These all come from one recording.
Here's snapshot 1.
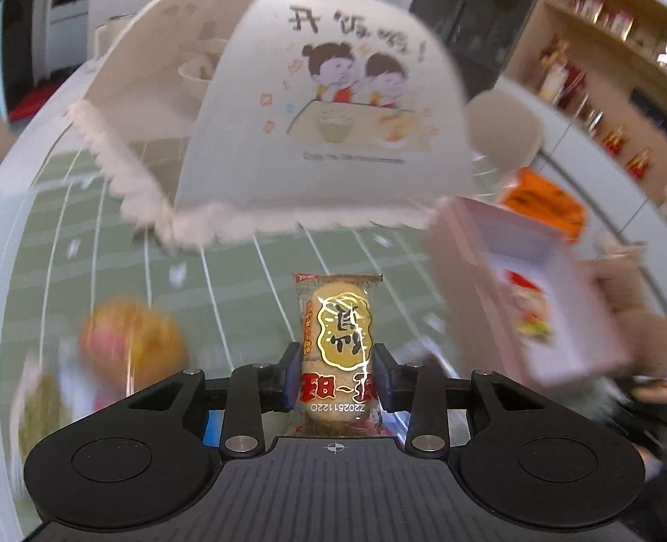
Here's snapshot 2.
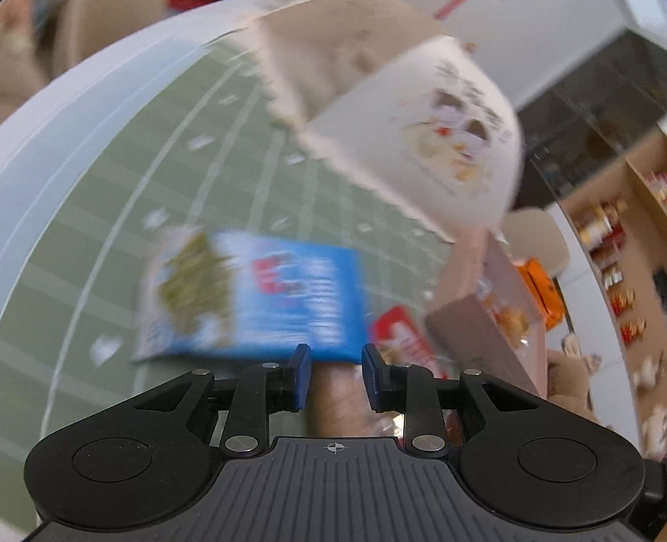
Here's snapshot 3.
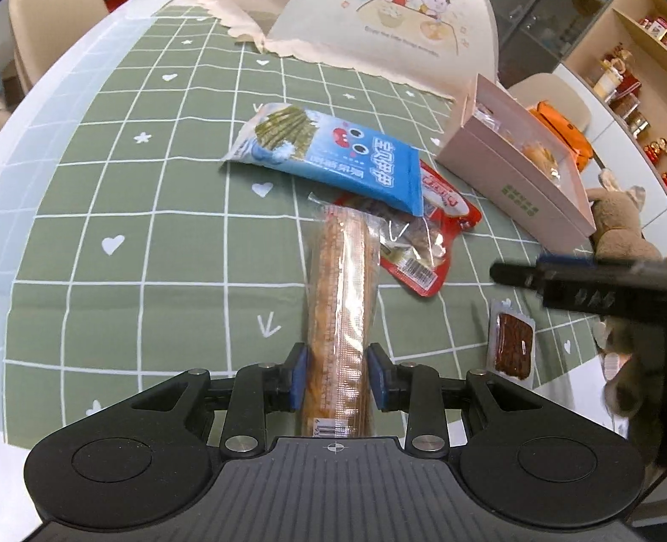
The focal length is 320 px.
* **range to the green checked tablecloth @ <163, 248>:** 170 mm
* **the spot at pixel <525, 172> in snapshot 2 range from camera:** 1506 mm
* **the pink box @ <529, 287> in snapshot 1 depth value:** 327 mm
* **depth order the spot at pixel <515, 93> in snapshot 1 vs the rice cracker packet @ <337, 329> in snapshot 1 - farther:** the spot at pixel <515, 93> in snapshot 1
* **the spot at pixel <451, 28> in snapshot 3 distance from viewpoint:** 356 mm
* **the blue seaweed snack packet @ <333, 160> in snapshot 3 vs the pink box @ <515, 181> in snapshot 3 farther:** the pink box
